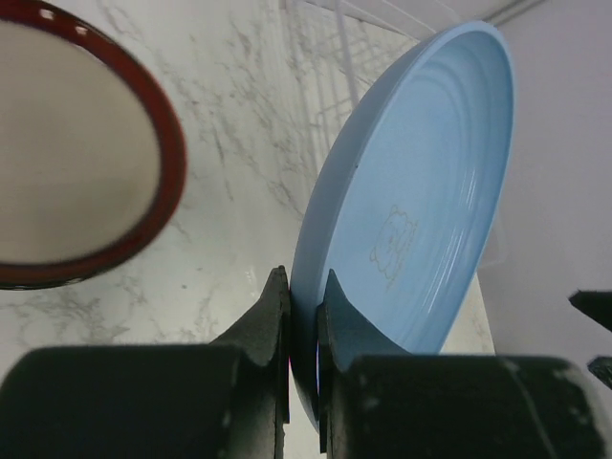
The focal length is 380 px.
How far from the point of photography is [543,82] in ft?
2.22

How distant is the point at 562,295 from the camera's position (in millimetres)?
714

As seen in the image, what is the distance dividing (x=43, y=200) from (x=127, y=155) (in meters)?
0.07

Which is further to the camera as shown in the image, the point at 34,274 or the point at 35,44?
the point at 35,44

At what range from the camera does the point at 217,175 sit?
1.292 feet

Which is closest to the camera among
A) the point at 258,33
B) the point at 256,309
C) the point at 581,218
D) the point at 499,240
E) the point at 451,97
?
the point at 256,309

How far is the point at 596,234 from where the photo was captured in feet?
2.16

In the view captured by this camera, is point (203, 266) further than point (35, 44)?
Yes

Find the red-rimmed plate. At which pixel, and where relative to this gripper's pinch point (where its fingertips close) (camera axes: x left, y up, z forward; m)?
(67, 153), offset (0.182, 0.077, 0.130)

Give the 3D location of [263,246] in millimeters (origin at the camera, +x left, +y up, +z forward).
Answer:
(53, -17, 418)

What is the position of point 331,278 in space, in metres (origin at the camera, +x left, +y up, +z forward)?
(-0.007, -0.016, 0.127)

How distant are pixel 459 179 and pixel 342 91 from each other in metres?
0.38

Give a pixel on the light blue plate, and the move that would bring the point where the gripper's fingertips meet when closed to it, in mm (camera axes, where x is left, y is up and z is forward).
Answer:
[421, 182], offset (-60, 44, 50)

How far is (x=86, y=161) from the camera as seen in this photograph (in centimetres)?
28.7

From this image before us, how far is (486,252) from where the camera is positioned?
2.628ft

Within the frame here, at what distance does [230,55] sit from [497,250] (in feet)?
2.12

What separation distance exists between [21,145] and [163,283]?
150mm

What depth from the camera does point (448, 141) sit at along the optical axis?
7.90 inches

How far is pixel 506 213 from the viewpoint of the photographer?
2.491 ft
